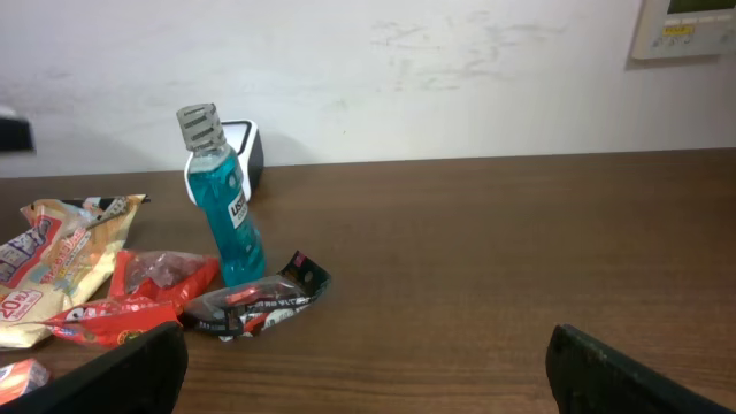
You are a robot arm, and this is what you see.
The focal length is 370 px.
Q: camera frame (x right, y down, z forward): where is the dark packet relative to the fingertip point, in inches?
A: [-4.0, 2.0, 8.5]
